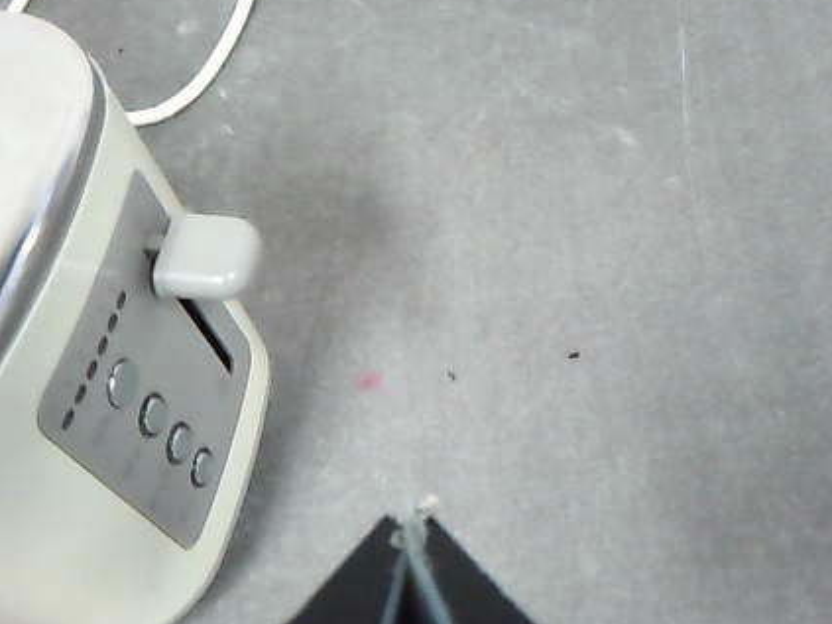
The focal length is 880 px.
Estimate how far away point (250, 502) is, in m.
0.365
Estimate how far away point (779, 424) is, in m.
0.348
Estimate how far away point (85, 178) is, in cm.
23.0
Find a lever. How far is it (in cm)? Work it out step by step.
Pixel: (207, 256)
Endpoints: (158, 252), (258, 263)
Span in pixels = √((258 − 158)² + (263 − 252)²) = 101 px
True span ≈ 2.9 cm
Depth = focal length × true span / span in pixels = 880 × 2.9 / 101 = 25.3 cm
